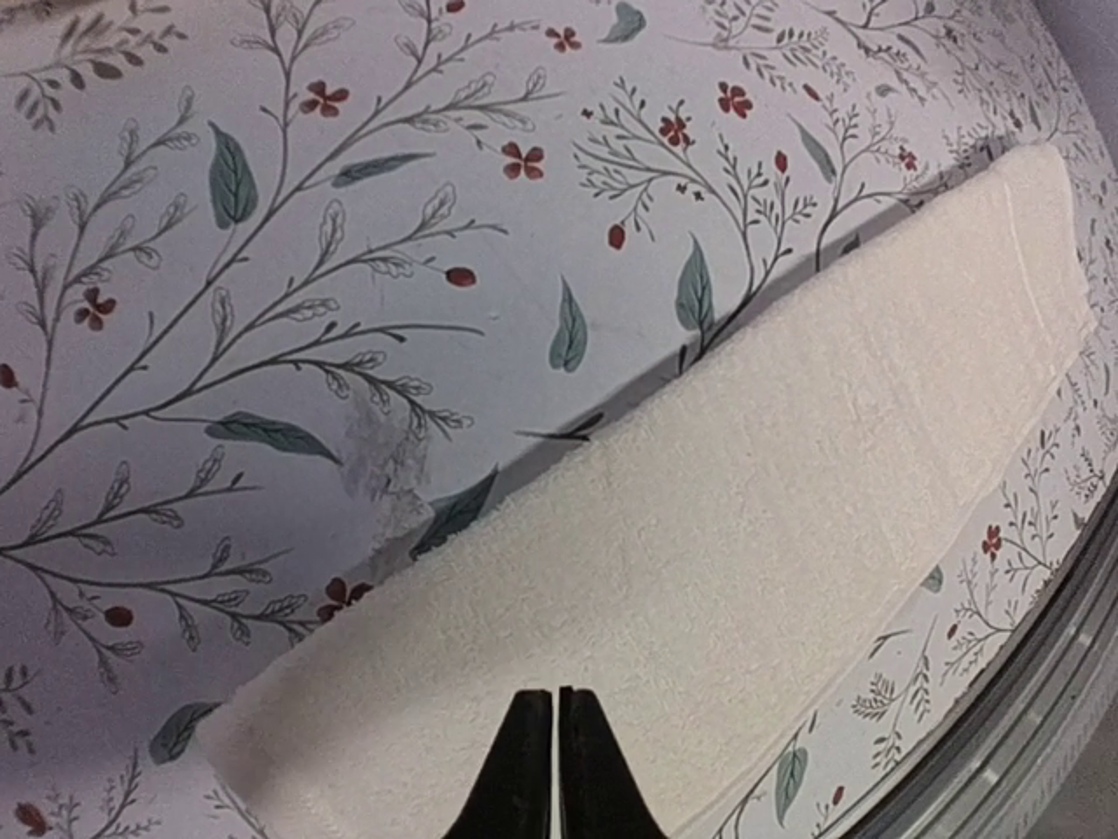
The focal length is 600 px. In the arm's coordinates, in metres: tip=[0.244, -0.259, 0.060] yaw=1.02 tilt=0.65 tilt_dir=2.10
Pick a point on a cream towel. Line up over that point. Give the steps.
Cream towel: at (701, 568)
Where the gripper would land: (485, 638)
Gap right in the image ≈ 0.064 m
Gap up in the image ≈ 0.015 m
Image right, in the arm's axes = (cos(yaw), sin(yaw)) = (cos(1.02), sin(1.02)) = (0.523, 0.852)
Image up, in the arm's axes = (-sin(yaw), cos(yaw)) = (-0.852, 0.523)
Move = gap right × image right + gap up × image up = 0.064 × (0.523, 0.852) + 0.015 × (-0.852, 0.523) = (0.021, 0.062) m
Goal = tip + move = (0.244, -0.259) + (0.021, 0.062) = (0.265, -0.197) m
Distance to move = √(0.021² + 0.062²) = 0.065 m
Lined up to begin with (within 0.02 m)? 0.065 ≥ 0.02, so no
